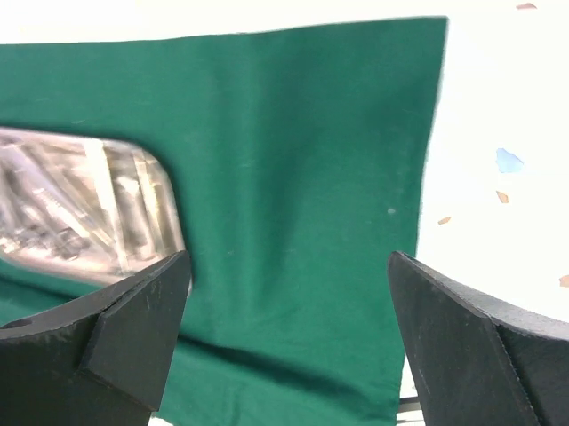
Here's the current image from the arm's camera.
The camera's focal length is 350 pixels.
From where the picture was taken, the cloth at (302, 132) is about 8.8 inches away.
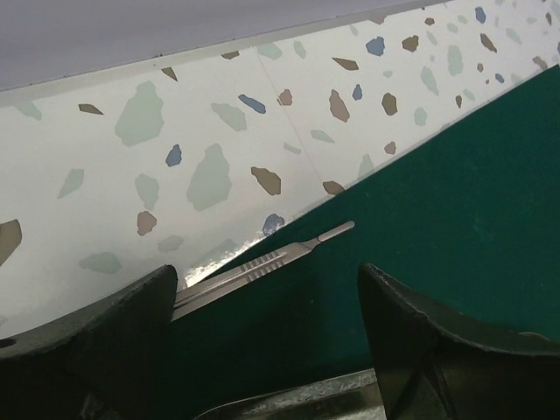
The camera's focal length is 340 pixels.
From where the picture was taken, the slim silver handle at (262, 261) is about 6.6 inches away.
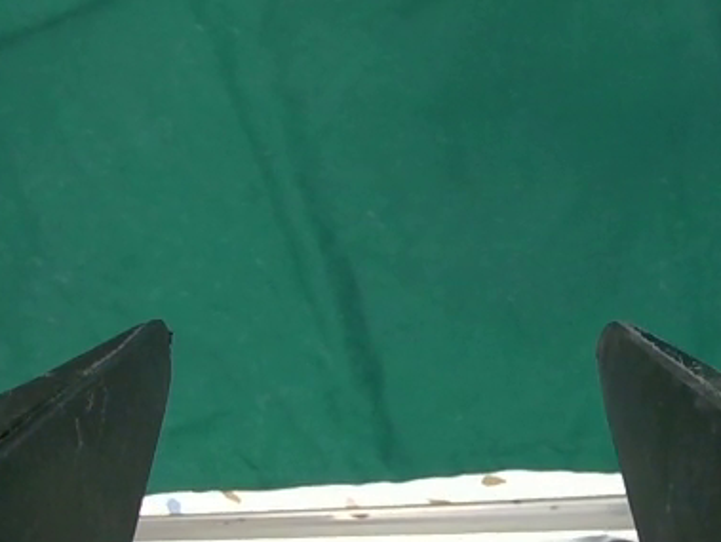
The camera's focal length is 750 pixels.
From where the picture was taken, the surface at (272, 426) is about 14.6 inches away.
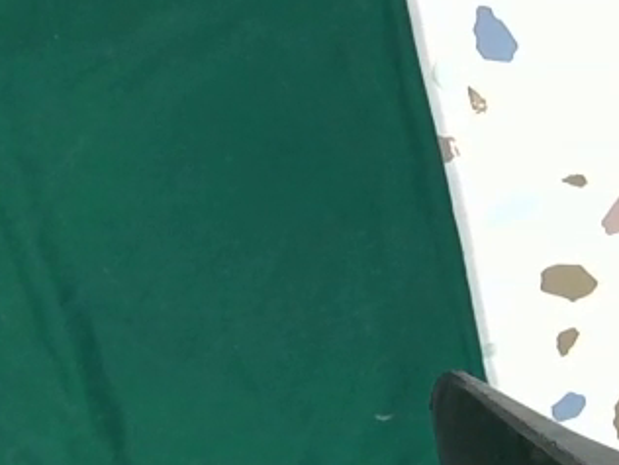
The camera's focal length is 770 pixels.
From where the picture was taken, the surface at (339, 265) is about 12.4 inches away.
